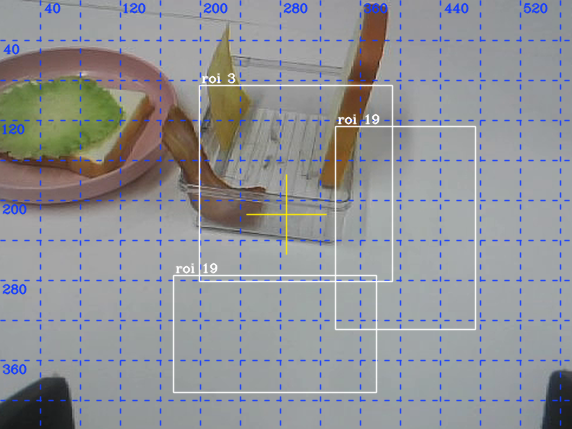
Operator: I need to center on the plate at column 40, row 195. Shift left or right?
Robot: left
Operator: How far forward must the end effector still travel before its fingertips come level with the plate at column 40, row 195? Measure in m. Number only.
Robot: 0.359
